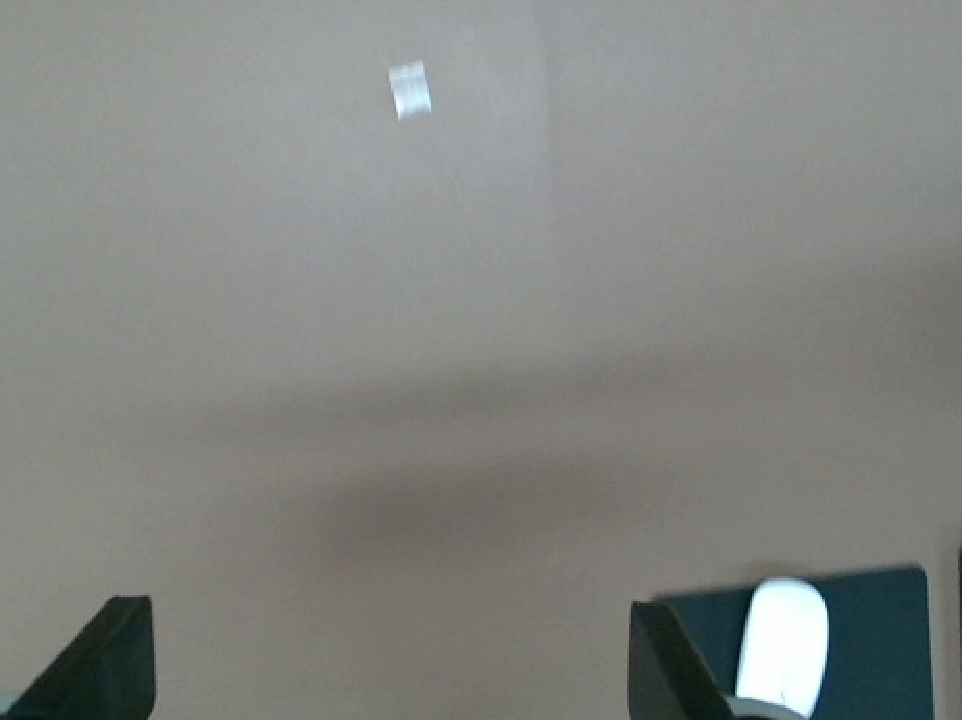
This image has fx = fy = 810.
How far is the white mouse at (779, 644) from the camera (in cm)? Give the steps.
True size ≈ 6.0 cm
Opposite edges: (743, 638), (827, 652)
Size in the image = √((827 - 743)² + (652 - 638)²) = 85 px
Depth = focal length × true size / size in the image = 810 × 6.0 / 85 = 57.2 cm
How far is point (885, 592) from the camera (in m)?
0.59
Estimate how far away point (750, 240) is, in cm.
56.0
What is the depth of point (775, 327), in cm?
56.7
